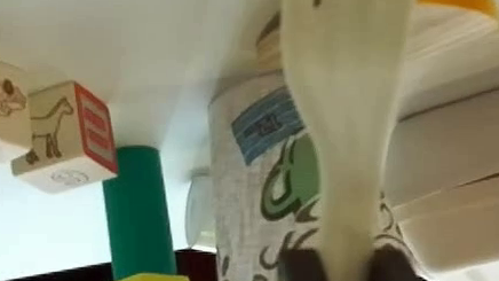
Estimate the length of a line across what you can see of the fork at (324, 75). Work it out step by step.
Real span ≈ 2.3 cm
Endpoints: (284, 70), (399, 87)
Span in the image = √((399 − 284)² + (87 − 70)²) = 116 px
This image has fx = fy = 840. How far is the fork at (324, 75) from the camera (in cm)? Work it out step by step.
Distance = focal length × real span / span in the image = 840 × 2.3 / 116 = 16.7 cm
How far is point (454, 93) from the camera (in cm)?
38.2
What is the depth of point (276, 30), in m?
0.287
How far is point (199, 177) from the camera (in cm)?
43.1
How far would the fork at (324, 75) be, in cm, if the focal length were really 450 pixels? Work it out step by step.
Distance = focal length × real span / span in the image = 450 × 2.3 / 116 = 8.9 cm
